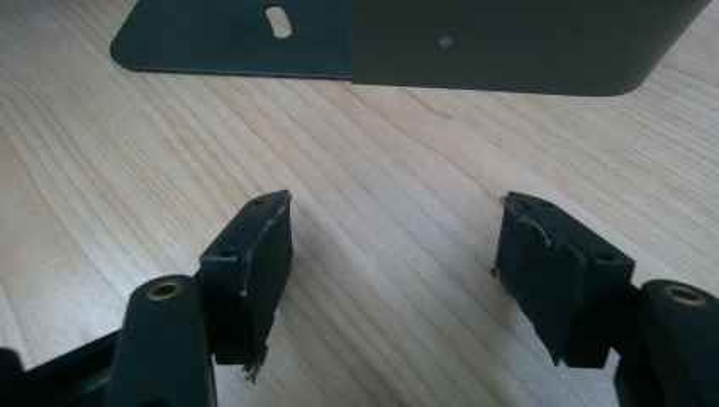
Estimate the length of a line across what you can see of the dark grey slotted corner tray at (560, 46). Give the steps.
Real size ≈ 21.0 cm
Opposite edges: (111, 48), (668, 48)
Size in pixels = 668 − 111 = 557 px
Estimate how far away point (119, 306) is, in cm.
10.1
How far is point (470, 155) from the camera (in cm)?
12.6
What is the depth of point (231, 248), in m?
0.064
